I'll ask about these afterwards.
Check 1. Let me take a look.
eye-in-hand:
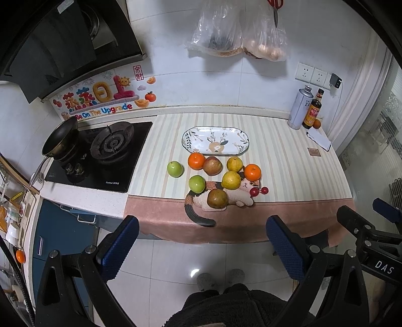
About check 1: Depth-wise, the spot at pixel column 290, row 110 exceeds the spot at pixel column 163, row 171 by 12 centimetres.
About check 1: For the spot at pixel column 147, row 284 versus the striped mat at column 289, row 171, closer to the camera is the striped mat at column 289, row 171.
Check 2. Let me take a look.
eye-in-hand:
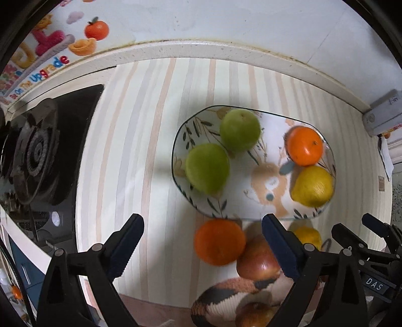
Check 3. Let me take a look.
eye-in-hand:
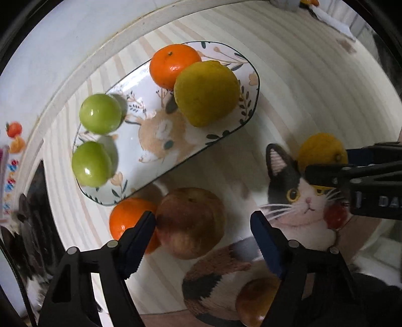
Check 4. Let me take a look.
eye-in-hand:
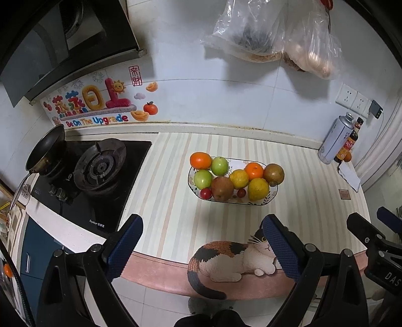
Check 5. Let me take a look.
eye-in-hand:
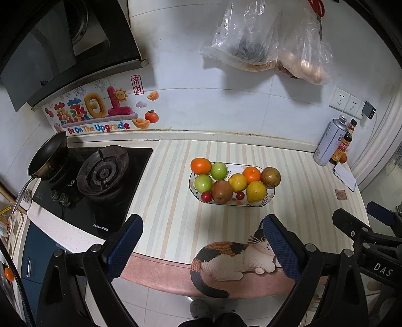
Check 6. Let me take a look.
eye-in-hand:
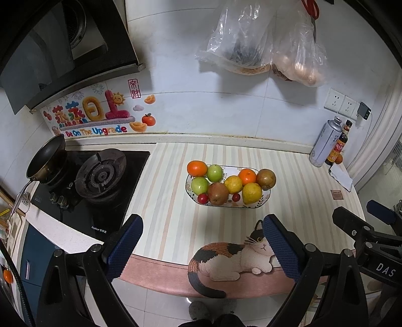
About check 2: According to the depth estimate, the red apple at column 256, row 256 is 15 centimetres from the camera.
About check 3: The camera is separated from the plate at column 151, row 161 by 17 centimetres.
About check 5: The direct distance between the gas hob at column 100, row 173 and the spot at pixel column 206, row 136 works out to 46 centimetres.
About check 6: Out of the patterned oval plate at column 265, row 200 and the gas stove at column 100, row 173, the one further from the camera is the gas stove.
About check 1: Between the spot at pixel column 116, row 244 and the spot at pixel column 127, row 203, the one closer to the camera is the spot at pixel column 116, row 244.
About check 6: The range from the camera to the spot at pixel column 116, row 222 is 42 centimetres.
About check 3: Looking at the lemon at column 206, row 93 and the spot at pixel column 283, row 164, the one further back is the spot at pixel column 283, row 164.
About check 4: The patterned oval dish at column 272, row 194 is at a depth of 43 centimetres.
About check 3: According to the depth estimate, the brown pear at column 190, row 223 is 10 centimetres from the camera.
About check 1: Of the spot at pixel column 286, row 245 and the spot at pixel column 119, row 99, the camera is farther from the spot at pixel column 119, row 99.
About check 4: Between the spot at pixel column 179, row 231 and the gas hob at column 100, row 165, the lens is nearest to the spot at pixel column 179, row 231.
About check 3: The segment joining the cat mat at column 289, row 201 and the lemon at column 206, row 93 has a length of 14 centimetres.
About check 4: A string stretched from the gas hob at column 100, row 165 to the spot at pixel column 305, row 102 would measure 80 centimetres.
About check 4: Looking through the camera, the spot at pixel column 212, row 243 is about 37 centimetres away.
